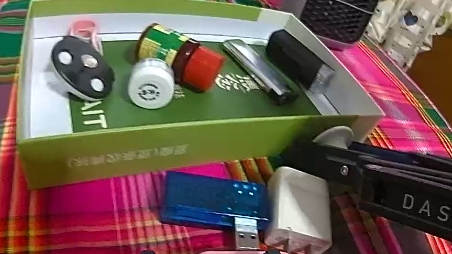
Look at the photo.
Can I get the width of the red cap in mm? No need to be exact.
21 millimeters

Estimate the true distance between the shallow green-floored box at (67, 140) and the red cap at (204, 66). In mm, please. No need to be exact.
108 millimeters

